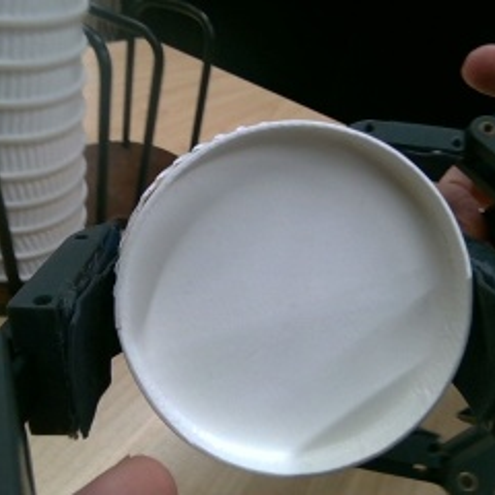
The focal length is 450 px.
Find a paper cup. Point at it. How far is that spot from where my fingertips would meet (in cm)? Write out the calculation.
Where the fingertips would meet: pixel (258, 277), depth ≈ 11.4 cm
Paper cup: pixel (295, 293), depth ≈ 9.0 cm
Ahead = object depth - fingertip depth = 9.0 - 11.4 = -2.4 cm
Right of the fingertips ≈ 0.5 cm
Down from the fingertips ≈ 0.2 cm
Straight-line distance = √(ahead² + right² + down²) = √((-2.4)² + 0.5² + 0.2²) = 2.5 cm
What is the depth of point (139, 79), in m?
0.528
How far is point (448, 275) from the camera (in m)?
0.087
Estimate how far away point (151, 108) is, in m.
0.261
